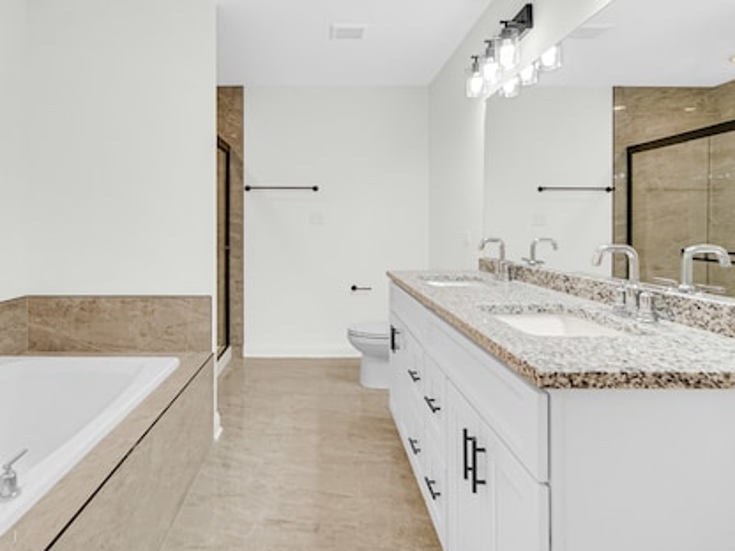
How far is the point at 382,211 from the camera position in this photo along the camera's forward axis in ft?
15.5

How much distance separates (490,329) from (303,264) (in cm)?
336

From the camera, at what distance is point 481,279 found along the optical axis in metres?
3.06

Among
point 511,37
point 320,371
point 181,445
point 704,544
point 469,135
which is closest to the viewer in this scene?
point 704,544

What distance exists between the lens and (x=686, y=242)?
163cm

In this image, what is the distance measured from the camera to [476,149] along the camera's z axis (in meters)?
3.35

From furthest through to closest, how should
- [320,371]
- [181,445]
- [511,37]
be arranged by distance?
[320,371] → [511,37] → [181,445]

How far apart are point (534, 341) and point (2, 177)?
251cm

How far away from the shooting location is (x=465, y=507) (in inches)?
63.6

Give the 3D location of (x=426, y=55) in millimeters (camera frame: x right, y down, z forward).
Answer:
(390, -1477, 3830)

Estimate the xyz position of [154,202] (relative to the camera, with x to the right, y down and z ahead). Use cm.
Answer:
(-108, -37, 282)

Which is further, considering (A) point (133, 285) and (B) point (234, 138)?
(B) point (234, 138)

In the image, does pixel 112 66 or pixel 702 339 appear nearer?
pixel 702 339

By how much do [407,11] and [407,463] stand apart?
2.31 m

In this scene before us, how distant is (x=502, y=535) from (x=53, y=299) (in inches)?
96.6

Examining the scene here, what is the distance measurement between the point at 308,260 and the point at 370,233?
0.55 meters

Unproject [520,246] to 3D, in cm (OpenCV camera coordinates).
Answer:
(70, -14, 273)

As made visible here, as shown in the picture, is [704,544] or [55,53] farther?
[55,53]

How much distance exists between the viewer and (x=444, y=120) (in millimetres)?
4144

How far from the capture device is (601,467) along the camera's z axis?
107 centimetres

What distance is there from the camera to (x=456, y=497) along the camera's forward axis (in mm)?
1725

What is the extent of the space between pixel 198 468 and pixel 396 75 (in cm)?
309

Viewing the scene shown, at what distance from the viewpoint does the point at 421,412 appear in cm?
228
